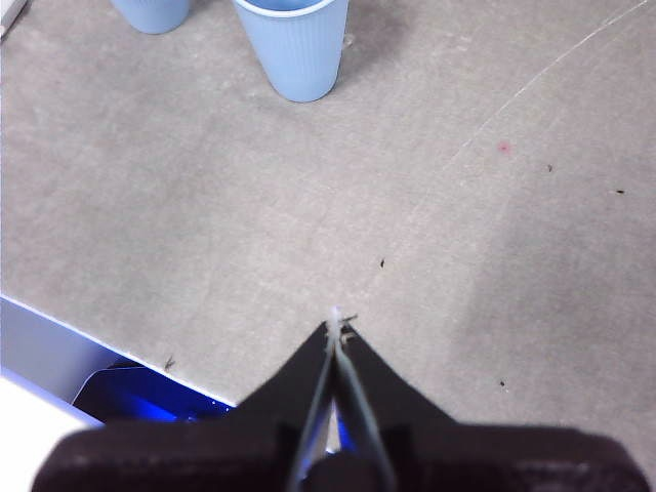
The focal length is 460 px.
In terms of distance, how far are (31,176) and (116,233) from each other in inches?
3.41

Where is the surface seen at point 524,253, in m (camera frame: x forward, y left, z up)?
(0.337, -0.137, -0.007)

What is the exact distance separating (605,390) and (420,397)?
283 millimetres

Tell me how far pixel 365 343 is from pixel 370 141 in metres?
0.275

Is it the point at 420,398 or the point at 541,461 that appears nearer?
the point at 541,461

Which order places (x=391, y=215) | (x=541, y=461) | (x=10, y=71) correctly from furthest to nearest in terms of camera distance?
(x=10, y=71) > (x=391, y=215) > (x=541, y=461)

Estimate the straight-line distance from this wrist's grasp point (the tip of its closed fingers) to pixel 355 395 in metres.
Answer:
0.041

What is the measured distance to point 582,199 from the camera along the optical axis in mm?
347

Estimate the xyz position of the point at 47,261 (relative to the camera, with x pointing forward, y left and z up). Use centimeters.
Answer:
(34.3, 21.3, -1.3)

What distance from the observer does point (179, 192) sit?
0.357 metres

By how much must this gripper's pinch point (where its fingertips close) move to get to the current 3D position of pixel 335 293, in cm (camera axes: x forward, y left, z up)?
(19.9, 0.0, -1.0)

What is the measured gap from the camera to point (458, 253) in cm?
33.9

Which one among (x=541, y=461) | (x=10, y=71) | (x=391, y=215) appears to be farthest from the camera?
(x=10, y=71)

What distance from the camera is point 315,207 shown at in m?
0.351

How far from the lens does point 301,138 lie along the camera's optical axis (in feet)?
1.206

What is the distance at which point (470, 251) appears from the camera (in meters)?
0.339

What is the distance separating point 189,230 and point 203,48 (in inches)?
6.34

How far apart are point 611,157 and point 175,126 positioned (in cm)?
34.1

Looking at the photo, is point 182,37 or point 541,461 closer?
point 541,461

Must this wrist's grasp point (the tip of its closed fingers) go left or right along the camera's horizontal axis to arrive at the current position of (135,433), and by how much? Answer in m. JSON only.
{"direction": "left", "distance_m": 0.024}

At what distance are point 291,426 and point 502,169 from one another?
329mm

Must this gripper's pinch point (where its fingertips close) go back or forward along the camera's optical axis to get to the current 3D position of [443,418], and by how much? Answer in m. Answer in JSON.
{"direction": "back", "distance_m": 0.053}

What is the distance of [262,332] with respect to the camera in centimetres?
32.6

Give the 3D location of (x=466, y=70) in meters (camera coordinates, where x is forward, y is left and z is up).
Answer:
(0.380, -0.107, 0.143)

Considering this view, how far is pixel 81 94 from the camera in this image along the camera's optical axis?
0.381 metres

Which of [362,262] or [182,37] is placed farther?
[182,37]

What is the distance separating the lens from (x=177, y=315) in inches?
13.00
